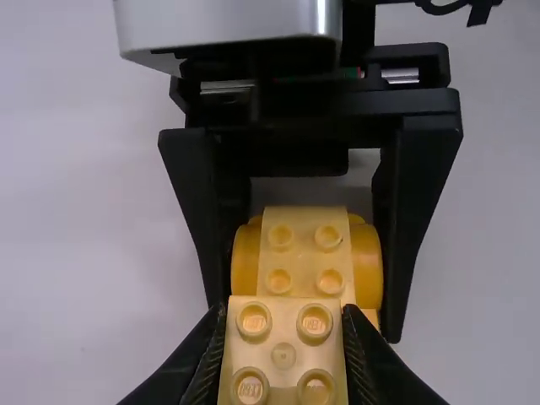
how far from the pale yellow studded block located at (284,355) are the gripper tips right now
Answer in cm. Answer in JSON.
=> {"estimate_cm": 1}
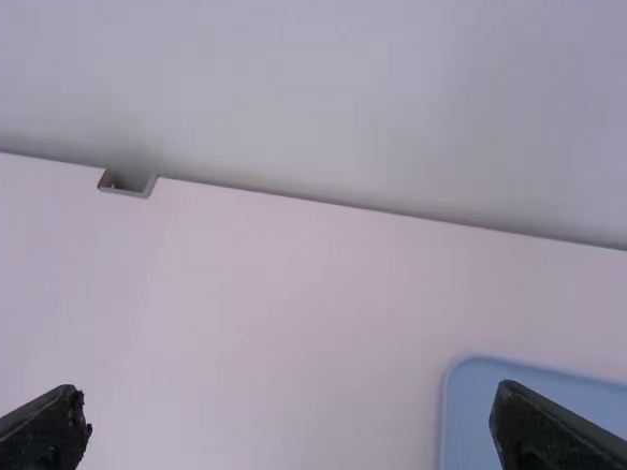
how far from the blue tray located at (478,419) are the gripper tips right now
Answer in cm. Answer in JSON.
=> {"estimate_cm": 32}
